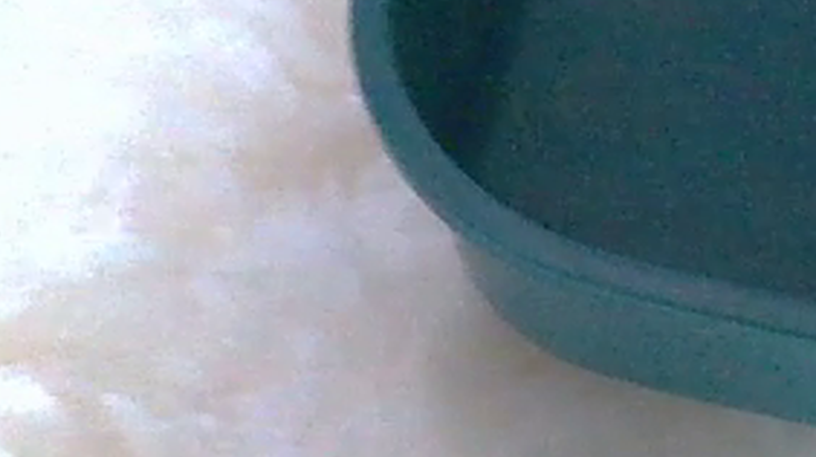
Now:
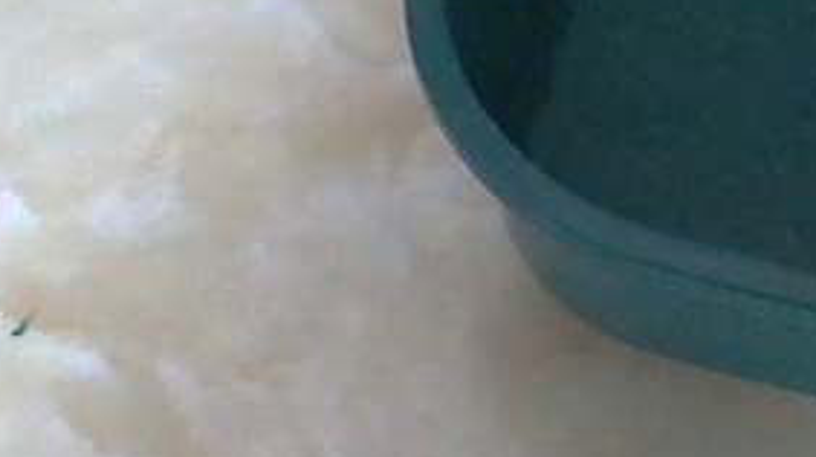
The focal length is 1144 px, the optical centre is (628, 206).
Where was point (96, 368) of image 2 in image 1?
[43, 403]
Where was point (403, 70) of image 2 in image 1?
[352, 99]
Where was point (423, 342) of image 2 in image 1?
[376, 370]
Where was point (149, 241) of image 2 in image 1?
[96, 273]
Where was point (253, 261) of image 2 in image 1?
[203, 292]
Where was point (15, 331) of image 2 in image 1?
out of view
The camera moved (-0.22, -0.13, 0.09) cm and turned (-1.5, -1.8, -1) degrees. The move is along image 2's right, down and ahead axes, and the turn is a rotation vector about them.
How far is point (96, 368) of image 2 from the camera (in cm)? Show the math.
Match in image 1: (43, 403)
Lens distortion: small
With the camera's turn undone = (43, 403) rotated by (1.5, 1.8, 1) degrees = (87, 360)
Shift in x = 87 - 96 = -9 px, too small to triangulate
Depth ~ 20.2 cm
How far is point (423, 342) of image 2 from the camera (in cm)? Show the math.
Match in image 1: (376, 370)
Lens distortion: small
With the camera's turn undone = (376, 370) rotated by (1.5, 1.8, 1) degrees = (412, 335)
Shift in x = 412 - 423 = -11 px
Pixels from centre = 412 - 628 = -216 px
Depth = (focal length * move right - pixels from centre * move ahead) / shift = (1144 * (-0.22) - (-216) * 0.09) / (-11) = (-251.68 - (-19.44)) / (-11) = -232.24 / (-11) = 21.1 cm
